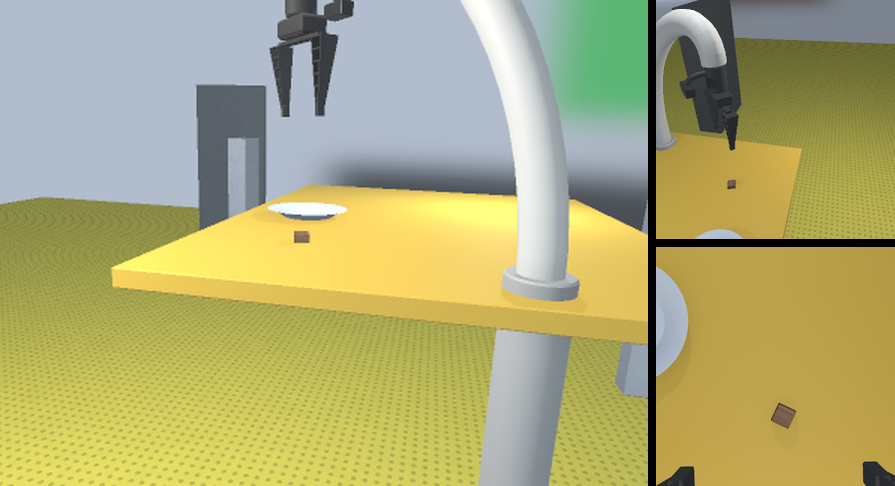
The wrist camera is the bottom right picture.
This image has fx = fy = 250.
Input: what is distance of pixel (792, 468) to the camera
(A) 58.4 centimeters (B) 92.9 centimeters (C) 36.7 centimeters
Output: (C) 36.7 centimeters
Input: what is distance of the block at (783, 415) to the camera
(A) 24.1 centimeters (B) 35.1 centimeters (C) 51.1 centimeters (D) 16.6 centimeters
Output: (B) 35.1 centimeters
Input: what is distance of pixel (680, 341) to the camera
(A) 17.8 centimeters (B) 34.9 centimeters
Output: (B) 34.9 centimeters
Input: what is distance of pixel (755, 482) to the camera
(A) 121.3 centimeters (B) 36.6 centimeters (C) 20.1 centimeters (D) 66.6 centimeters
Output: (B) 36.6 centimeters
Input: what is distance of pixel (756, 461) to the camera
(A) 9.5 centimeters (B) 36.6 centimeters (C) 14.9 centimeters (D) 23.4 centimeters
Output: (B) 36.6 centimeters
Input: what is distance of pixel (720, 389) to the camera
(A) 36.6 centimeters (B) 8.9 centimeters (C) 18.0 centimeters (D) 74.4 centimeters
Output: (A) 36.6 centimeters
